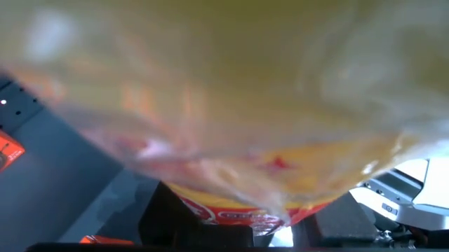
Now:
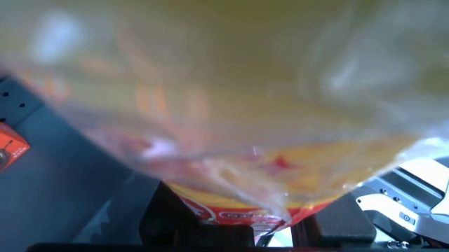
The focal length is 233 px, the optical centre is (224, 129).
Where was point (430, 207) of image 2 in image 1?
[412, 198]
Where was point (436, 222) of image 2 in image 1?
[418, 211]
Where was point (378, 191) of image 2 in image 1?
[362, 185]
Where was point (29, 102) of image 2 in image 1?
[25, 110]
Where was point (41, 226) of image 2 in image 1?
[34, 223]
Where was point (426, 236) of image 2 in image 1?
[409, 225]
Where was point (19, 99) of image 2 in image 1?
[15, 106]
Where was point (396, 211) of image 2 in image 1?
[379, 203]
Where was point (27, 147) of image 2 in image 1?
[22, 150]
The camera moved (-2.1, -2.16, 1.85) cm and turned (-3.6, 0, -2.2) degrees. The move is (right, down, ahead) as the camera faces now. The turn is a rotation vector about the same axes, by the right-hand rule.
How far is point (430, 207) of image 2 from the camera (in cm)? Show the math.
Same point in image 1: (412, 198)
Lens distortion: small
With the camera's turn undone = (412, 198) rotated by (3.6, 0, 2.2) degrees = (406, 189)
Disparity in x = 406 - 430 = -24 px
Pixels from centre = 406 - 224 = 182 px
Depth = (focal length · move right - pixels from centre · move ahead) / disparity = (233 · (-2.1) - 182 · 1.85) / (-24) = (-489.3 - 336.7) / (-24) = -826 / (-24) = 34.4 cm
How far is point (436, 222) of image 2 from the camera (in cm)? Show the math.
Same point in image 1: (418, 211)
Lens distortion: small
With the camera's turn undone = (418, 211) rotated by (3.6, 0, 2.2) degrees = (411, 202)
Disparity in x = 411 - 436 = -25 px
Pixels from centre = 411 - 224 = 187 px
Depth = (focal length · move right - pixels from centre · move ahead) / disparity = (233 · (-2.1) - 187 · 1.85) / (-25) = (-489.3 - 345.95) / (-25) = -835.25 / (-25) = 33.4 cm
